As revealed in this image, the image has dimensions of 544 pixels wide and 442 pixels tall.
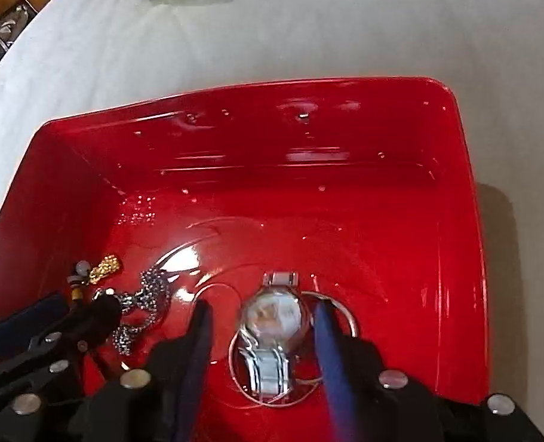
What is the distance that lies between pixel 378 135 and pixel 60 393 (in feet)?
0.591

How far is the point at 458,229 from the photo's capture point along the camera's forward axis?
5.55 inches

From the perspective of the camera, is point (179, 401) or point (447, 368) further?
point (447, 368)

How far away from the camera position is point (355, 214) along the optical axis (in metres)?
0.199

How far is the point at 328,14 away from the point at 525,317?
28.1 centimetres

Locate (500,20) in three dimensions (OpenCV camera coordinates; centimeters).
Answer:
(20.5, -17.9, 24.4)

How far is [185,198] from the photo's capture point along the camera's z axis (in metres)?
0.231

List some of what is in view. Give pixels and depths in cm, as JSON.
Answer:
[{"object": "red tray", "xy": [264, 117], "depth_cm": 18.7}, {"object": "silver watch", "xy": [273, 318], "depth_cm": 15.8}]

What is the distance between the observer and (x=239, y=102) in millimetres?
180

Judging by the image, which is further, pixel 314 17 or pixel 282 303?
pixel 314 17

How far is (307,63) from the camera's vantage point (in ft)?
0.860

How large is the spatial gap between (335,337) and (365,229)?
10.7 cm

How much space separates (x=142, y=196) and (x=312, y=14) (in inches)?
8.52

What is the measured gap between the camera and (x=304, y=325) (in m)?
0.155

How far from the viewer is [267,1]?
31.8 centimetres

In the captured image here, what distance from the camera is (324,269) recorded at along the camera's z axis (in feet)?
0.621

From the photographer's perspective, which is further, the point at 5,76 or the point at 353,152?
the point at 5,76

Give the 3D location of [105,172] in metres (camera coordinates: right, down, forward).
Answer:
(-0.124, -0.036, 0.251)
